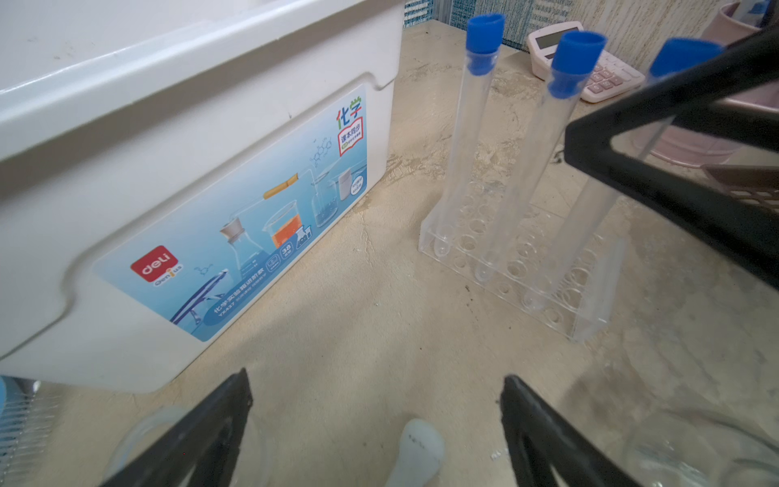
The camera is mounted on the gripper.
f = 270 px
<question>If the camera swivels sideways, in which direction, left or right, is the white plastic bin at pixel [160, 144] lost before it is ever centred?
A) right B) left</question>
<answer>A</answer>
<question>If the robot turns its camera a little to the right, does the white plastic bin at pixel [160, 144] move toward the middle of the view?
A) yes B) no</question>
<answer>B</answer>
